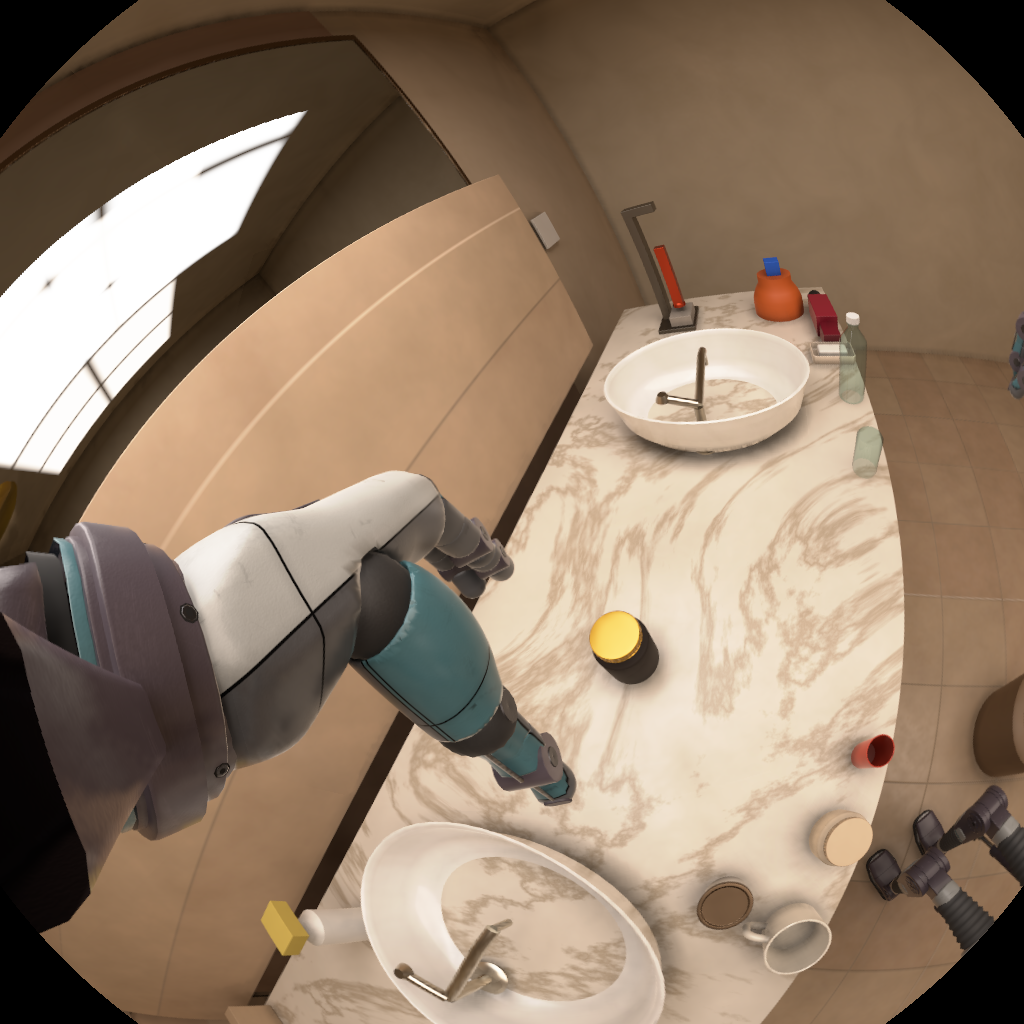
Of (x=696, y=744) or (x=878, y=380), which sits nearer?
(x=696, y=744)

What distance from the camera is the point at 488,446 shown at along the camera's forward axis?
0.95 meters

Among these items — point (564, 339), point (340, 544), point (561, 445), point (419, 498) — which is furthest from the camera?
point (564, 339)

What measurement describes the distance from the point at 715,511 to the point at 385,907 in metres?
0.98

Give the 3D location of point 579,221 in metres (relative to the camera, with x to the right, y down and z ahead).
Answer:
(0.356, -1.532, 1.588)

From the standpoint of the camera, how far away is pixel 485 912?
38.9 cm

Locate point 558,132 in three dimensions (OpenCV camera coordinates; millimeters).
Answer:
(271, -2212, 1429)

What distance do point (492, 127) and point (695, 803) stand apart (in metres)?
2.21

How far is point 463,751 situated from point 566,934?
2.016 ft

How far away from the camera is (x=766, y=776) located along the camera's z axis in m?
0.36

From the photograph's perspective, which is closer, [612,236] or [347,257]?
[347,257]

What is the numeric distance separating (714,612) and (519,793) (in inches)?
17.94

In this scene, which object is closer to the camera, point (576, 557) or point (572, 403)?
point (576, 557)

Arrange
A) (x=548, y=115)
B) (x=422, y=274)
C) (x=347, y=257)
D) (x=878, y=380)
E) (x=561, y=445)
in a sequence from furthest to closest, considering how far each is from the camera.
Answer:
(x=878, y=380), (x=548, y=115), (x=561, y=445), (x=422, y=274), (x=347, y=257)

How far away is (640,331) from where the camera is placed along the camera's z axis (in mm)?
1267

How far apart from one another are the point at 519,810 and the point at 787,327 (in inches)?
56.27

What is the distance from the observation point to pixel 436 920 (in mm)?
395

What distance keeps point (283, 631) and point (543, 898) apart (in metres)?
0.67

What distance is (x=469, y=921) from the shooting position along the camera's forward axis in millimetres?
382

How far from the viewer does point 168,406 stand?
39.5 centimetres

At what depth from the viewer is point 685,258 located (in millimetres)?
1863

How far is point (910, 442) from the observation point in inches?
45.75

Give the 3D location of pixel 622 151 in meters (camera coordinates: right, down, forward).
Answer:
(0.635, -2.071, 1.431)
